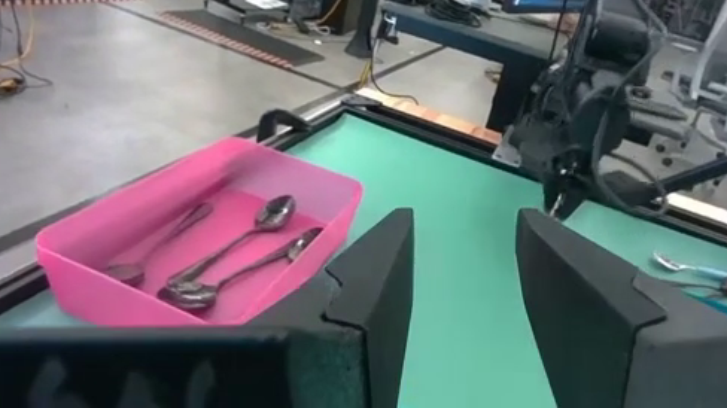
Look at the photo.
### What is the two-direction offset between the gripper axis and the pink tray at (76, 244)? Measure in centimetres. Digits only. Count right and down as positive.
[-31.0, 16.7]

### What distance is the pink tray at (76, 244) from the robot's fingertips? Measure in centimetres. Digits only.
43.8

